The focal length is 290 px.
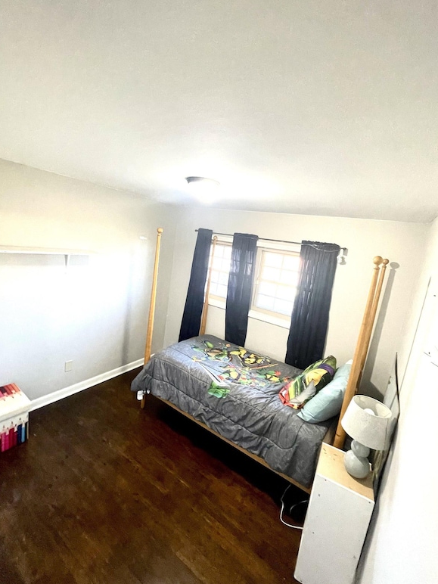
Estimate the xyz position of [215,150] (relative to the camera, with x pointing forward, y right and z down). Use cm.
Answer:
(129, -2, -65)

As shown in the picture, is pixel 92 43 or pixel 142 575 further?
pixel 142 575

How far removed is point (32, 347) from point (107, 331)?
85 cm

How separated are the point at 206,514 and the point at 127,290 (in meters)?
2.40

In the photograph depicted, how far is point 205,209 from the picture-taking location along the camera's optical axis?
12.4 ft

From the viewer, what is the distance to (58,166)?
2211mm

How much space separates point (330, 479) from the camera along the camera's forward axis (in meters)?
1.70

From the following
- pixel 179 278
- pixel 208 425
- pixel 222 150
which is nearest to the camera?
pixel 222 150

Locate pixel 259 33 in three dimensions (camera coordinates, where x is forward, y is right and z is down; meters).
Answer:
(0.55, 0.08, -0.51)

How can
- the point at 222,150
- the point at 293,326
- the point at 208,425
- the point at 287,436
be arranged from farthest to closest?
the point at 293,326 > the point at 208,425 > the point at 287,436 > the point at 222,150

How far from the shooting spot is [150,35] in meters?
0.60

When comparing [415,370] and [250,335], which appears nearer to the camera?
[415,370]

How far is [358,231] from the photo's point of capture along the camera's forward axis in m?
2.85

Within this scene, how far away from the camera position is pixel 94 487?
2.20 metres

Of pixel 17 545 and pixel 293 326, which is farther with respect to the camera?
pixel 293 326

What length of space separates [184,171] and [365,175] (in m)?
1.01

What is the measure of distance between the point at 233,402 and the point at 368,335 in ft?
3.94

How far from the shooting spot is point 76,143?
4.92 ft

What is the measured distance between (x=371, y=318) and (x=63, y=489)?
2.57m

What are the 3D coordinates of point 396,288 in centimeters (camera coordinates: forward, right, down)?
(270, 164, -4)

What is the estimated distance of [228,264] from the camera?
12.8 ft

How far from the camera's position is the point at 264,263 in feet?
11.9

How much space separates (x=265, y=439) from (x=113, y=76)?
243cm
